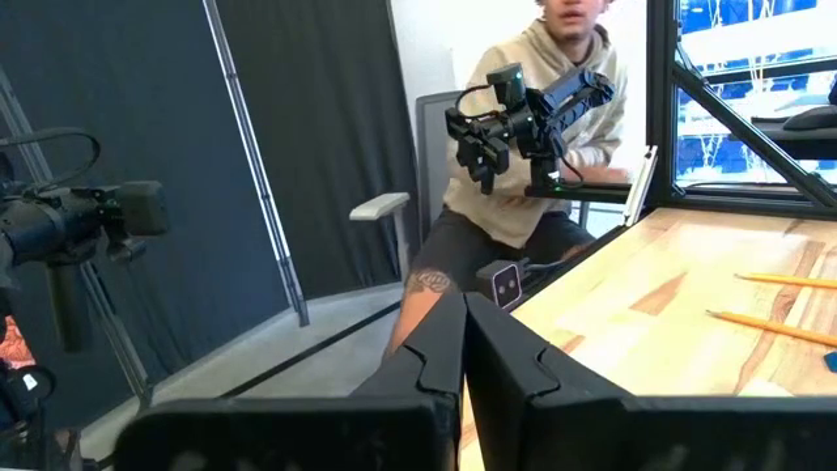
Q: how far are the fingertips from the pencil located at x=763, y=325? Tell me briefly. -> Distance is 41.1 cm.
